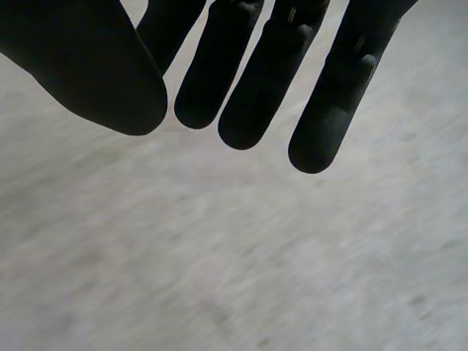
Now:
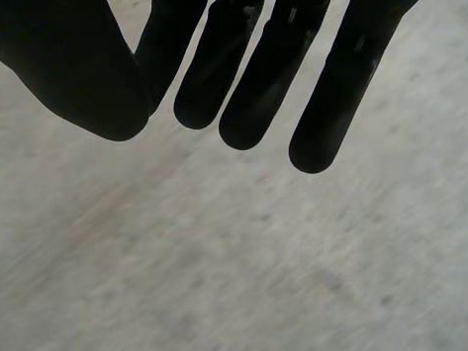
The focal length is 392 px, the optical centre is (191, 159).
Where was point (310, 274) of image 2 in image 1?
[200, 302]
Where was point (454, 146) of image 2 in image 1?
[367, 214]
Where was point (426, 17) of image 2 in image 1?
[378, 88]
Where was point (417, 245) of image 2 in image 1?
[306, 298]
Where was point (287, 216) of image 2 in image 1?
[195, 240]
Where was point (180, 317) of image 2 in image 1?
[61, 315]
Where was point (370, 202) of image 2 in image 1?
[276, 247]
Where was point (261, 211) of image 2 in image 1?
[172, 230]
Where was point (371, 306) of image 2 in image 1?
[248, 345]
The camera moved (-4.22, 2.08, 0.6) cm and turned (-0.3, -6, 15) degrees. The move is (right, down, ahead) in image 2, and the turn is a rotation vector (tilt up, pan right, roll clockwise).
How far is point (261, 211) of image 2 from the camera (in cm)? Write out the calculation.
Same point in image 1: (172, 230)
Lens distortion: small
Without the rotation = (172, 230) rotated by (0.3, 6, -15) degrees = (231, 225)
Disparity in x = 231 − 261 = -30 px
Pixels from centre = 231 − 191 = 40 px
Depth = (focal length × move right − pixels from centre × move ahead) / disparity = (392 × (-4.22) − 40 × 0.6) / (-30) = (-1654.24 − 24) / (-30) = -1678.24 / (-30) = 55.9 cm
